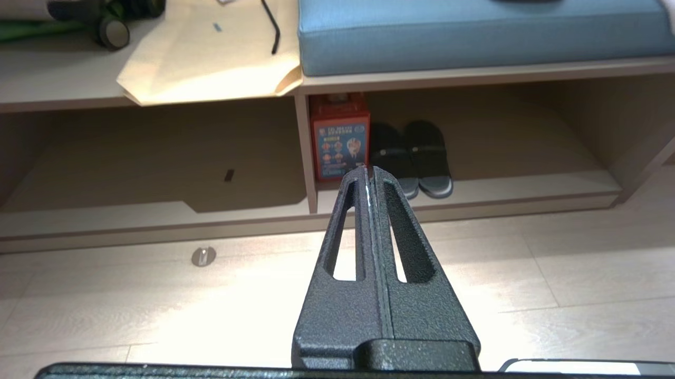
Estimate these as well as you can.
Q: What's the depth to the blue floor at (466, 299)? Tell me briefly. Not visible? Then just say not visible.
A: not visible
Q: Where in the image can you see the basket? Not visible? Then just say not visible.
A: not visible
